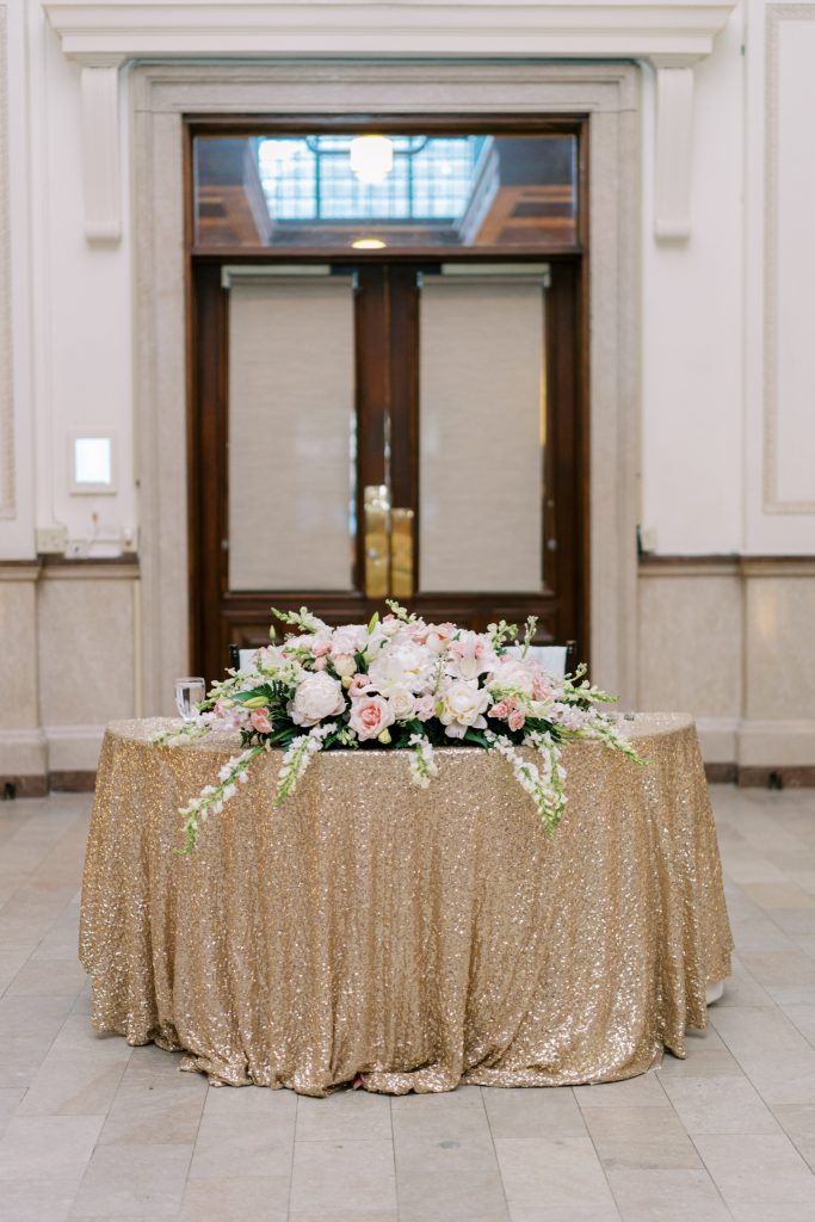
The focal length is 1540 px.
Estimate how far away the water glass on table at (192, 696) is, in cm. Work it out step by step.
Opposite edges: (190, 677), (190, 720)
Physical size ≈ 10.9 cm
Size in the image = 720 − 677 = 43 px
Distance from the camera = focal length × physical size ÷ size in the image = 1540 × 10.9 ÷ 43 = 390.4 cm
